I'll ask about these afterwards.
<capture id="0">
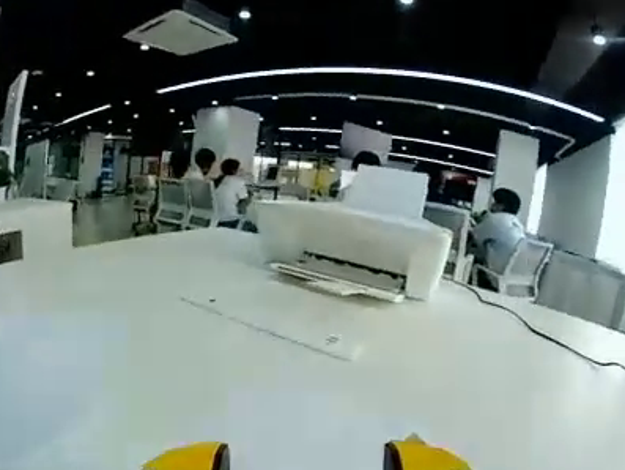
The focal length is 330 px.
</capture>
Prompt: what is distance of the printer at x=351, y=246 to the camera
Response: Roughly 0.698 m.

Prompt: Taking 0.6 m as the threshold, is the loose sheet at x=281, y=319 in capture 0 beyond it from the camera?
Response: Nope.

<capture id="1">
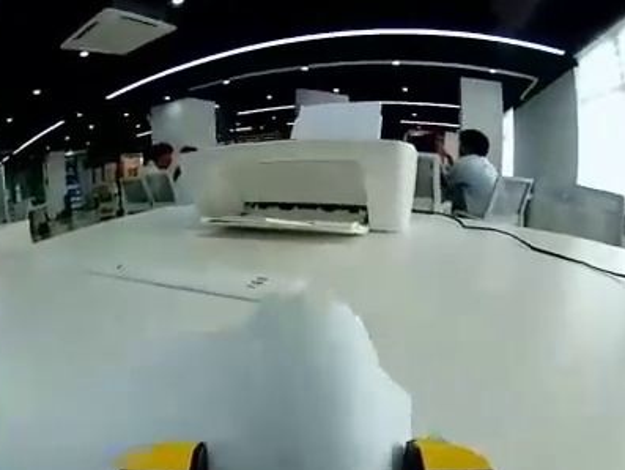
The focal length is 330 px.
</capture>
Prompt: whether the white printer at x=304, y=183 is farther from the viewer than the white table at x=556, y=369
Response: Yep.

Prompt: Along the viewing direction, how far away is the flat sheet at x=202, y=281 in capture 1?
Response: It's 0.304 m away.

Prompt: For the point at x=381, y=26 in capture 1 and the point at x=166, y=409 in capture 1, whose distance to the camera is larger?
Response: The more distant is the point at x=381, y=26 in capture 1.

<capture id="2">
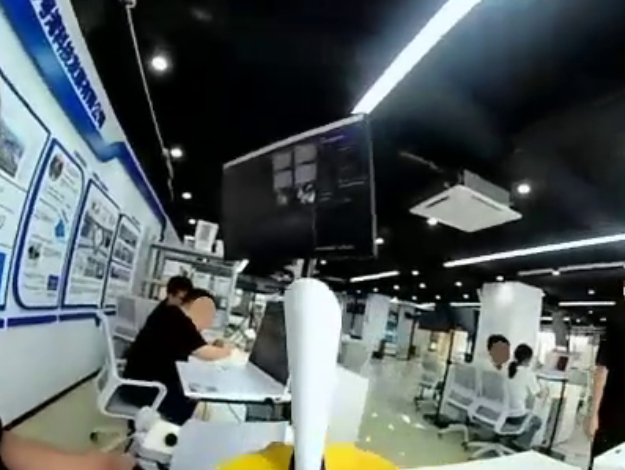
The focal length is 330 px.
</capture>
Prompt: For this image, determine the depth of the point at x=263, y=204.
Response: Close to 1.007 m.

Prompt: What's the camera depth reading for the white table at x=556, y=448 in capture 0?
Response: The white table at x=556, y=448 in capture 0 sits about 0.209 m away.

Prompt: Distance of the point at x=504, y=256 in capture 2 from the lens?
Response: 4.511 m, roughly.

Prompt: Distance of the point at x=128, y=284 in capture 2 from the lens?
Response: Looks like 3.923 m.

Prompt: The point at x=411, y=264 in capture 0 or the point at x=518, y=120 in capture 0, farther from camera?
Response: I'd go with the point at x=518, y=120 in capture 0.

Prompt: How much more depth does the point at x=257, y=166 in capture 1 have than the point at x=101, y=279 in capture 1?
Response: By about 0.262 m.

